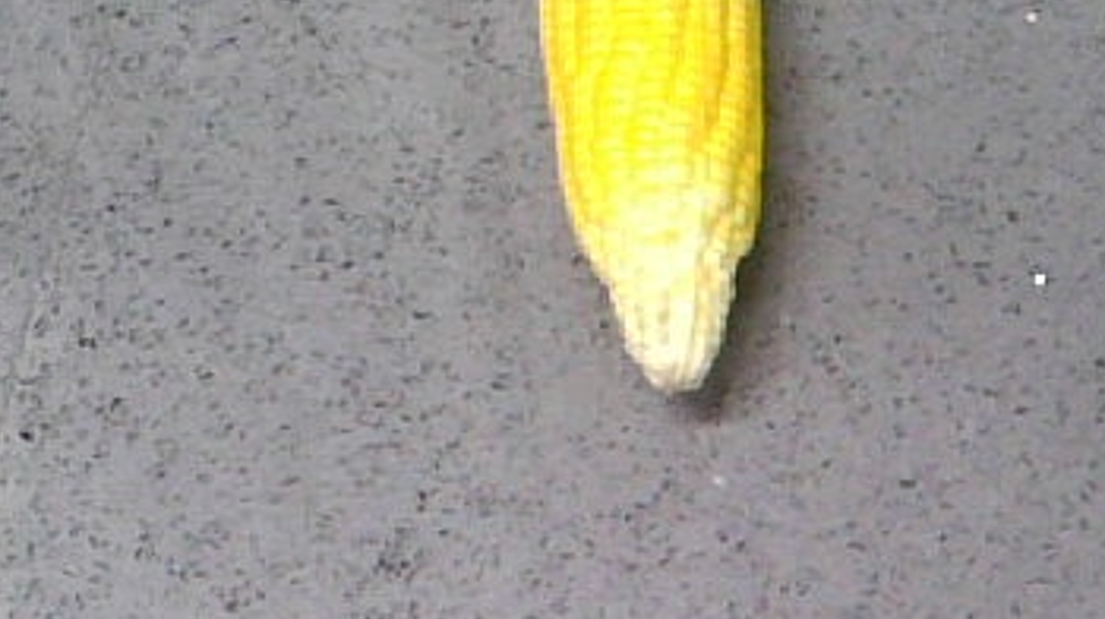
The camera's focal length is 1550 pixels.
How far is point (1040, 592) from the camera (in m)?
0.302
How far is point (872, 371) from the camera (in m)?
0.330
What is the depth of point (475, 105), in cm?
37.0
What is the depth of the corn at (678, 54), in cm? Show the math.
Real span ≈ 4.5 cm
Opposite edges: (546, 62), (760, 50)
Span in the image = √((760 − 546)² + (62 − 50)²) = 214 px
Depth = focal length × real span ÷ span in the image = 1550 × 4.5 ÷ 214 = 32.6 cm
